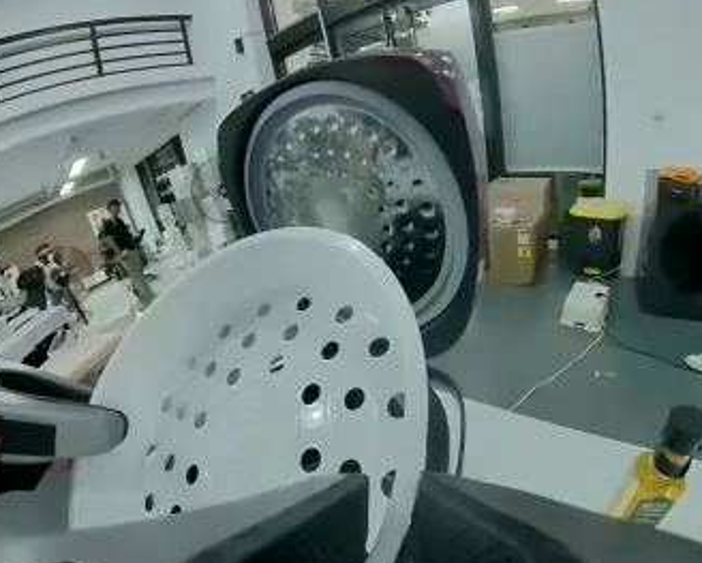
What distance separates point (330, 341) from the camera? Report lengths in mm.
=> 158 mm, roughly.
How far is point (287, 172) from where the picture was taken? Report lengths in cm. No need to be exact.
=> Close to 29 cm.
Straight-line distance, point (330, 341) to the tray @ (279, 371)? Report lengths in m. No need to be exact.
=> Looks like 0.03 m.
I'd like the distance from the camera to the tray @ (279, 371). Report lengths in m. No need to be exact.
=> Approximately 0.17 m.
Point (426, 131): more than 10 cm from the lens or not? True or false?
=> True.
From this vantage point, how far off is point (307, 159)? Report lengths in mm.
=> Looks like 273 mm.
